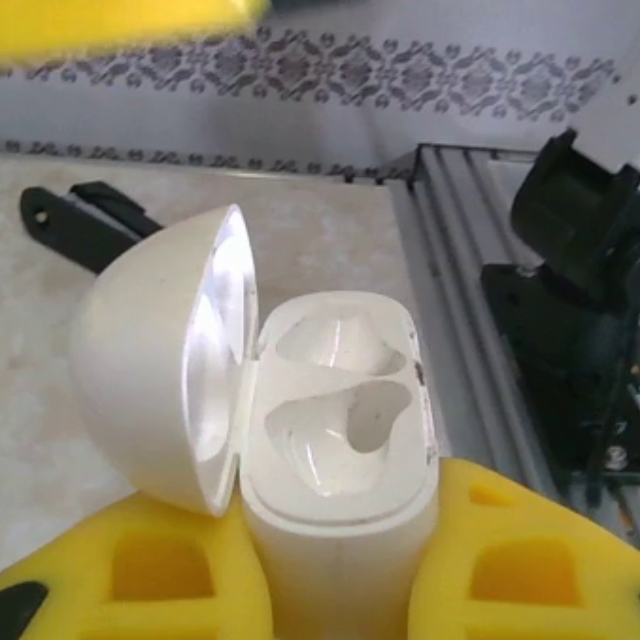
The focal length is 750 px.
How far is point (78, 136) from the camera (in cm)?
72.7
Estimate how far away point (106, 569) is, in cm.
6.5
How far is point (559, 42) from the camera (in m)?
0.697
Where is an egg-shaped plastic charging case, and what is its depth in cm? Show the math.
Position in the image: (306, 410)
Endpoints: (130, 251), (420, 556)
Size in the image = √((420 − 130)² + (556 − 251)²) = 421 px
Real size ≈ 4.3 cm
Distance = focal length × real size / size in the image = 750 × 4.3 / 421 = 7.7 cm
